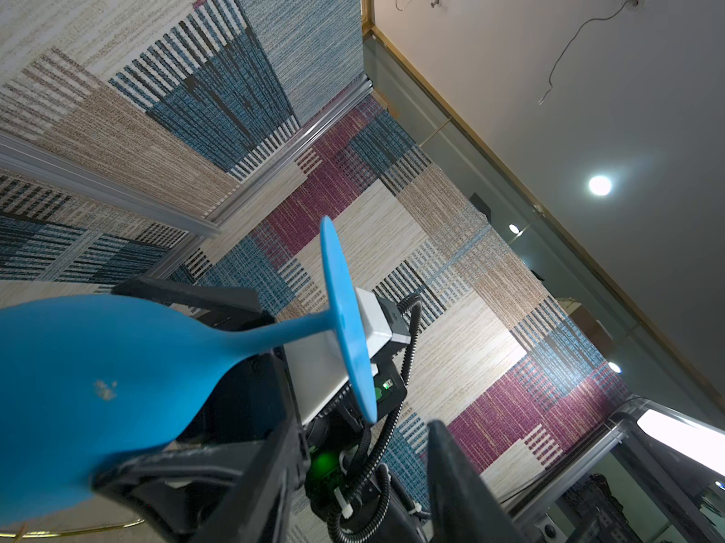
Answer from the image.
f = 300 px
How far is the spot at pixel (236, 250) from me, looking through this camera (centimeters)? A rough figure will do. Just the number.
84

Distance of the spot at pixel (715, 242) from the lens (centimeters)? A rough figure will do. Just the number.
154

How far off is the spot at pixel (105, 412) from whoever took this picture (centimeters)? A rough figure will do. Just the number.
10

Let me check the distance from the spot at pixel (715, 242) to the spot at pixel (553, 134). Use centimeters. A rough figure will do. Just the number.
96

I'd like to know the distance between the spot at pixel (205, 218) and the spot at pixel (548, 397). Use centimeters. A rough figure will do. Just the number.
98

